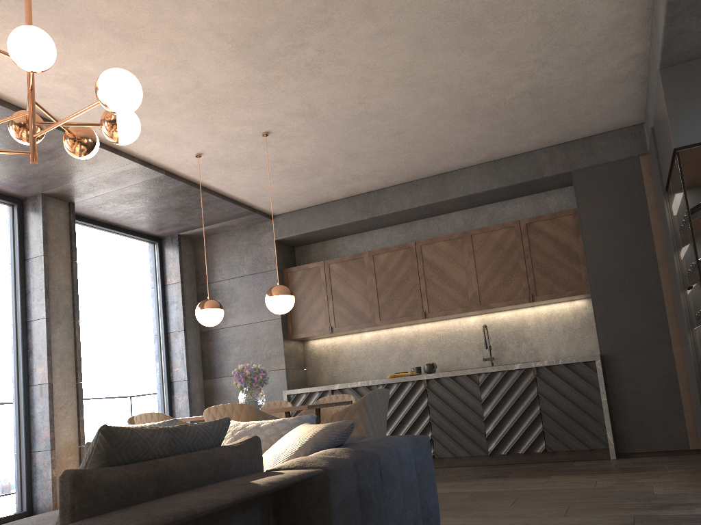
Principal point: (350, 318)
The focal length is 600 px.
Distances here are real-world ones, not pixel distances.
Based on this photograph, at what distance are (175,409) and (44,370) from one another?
6.46ft

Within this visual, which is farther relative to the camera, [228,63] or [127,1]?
[228,63]

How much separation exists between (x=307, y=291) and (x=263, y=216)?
1.02m

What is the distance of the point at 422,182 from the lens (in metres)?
6.52

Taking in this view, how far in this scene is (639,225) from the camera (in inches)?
220

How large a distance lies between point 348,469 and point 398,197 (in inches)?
194

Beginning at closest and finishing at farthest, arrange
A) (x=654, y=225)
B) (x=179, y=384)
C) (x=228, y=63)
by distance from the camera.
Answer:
(x=228, y=63), (x=654, y=225), (x=179, y=384)

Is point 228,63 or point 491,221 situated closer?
point 228,63

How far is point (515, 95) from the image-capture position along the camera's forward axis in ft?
15.9

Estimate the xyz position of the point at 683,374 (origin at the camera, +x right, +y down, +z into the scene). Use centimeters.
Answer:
(294, 50, 534)

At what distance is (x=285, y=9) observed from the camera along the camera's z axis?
3.51 meters

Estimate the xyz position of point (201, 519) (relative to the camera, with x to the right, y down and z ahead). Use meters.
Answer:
(-0.42, 0.57, 1.69)

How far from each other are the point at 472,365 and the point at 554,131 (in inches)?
99.7

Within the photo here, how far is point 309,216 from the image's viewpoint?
23.2 feet

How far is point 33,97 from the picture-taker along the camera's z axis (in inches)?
116

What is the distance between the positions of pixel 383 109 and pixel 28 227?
354 centimetres

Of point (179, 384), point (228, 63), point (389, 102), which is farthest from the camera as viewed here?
point (179, 384)

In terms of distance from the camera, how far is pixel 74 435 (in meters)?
5.69

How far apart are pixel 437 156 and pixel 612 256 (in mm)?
1918

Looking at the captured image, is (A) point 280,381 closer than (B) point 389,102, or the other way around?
(B) point 389,102

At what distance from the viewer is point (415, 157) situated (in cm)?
593

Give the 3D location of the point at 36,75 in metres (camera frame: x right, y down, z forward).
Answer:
(-2.03, -1.57, 3.91)

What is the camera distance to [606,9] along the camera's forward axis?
12.6 feet
